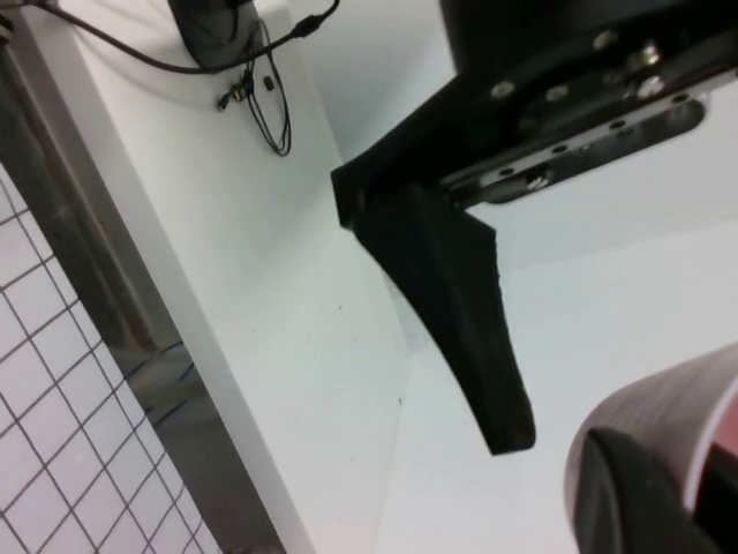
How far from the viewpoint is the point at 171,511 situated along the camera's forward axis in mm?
587

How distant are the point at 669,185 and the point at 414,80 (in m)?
0.403

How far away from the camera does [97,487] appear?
514 millimetres

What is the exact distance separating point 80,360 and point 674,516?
505mm

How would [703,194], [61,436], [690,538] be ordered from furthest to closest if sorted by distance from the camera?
[703,194] > [61,436] > [690,538]

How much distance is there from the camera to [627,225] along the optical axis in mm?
1057

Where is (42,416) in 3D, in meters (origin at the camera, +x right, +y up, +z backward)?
(-0.217, -0.090, -0.481)

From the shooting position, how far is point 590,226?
1070 mm

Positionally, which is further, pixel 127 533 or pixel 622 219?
pixel 622 219

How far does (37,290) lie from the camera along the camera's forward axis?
50.2 centimetres

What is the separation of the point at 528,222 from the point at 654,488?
3.383 ft

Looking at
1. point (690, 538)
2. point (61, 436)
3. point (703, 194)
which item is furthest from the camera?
point (703, 194)

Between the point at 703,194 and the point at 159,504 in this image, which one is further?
the point at 703,194

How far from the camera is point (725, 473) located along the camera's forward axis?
0.314 ft

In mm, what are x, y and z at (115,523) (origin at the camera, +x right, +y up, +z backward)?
(-181, -178, -523)

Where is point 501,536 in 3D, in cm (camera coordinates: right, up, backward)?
(14.8, -26.3, -73.4)

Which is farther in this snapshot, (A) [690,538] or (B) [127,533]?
(B) [127,533]

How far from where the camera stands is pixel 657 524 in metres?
0.084

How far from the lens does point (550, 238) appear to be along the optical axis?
3.588 feet

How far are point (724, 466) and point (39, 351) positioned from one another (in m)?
0.479

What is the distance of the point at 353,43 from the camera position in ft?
3.453

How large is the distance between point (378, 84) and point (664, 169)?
0.436m

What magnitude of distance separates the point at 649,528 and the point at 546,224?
1041 millimetres
